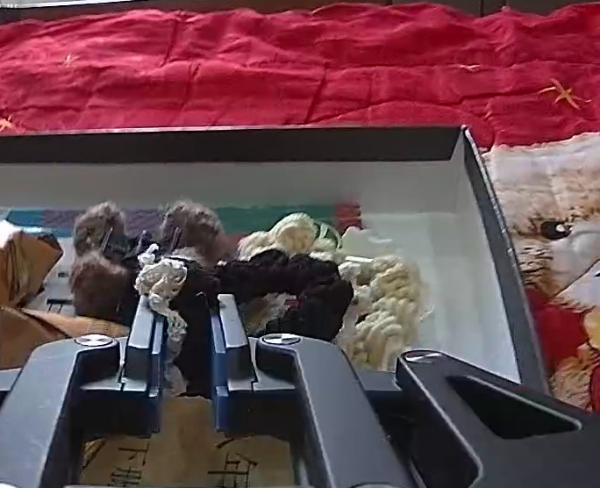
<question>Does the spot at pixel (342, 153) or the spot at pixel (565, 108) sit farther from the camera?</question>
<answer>The spot at pixel (565, 108).</answer>
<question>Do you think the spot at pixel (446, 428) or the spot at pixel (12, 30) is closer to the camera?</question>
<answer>The spot at pixel (446, 428).</answer>
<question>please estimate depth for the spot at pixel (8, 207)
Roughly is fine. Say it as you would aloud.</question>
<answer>Twenty-eight centimetres.</answer>
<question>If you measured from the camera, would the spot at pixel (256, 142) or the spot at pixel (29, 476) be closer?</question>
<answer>The spot at pixel (29, 476).</answer>
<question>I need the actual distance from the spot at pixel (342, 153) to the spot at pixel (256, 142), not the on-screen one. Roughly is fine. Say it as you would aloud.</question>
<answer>Four centimetres.</answer>
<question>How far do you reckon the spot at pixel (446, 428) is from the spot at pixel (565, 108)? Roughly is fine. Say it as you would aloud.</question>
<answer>Thirty-one centimetres.</answer>
